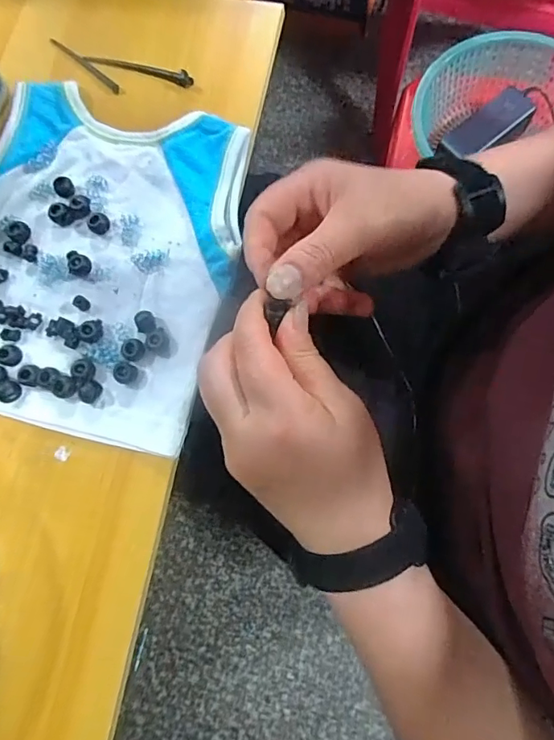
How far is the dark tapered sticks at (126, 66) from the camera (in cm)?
41.7
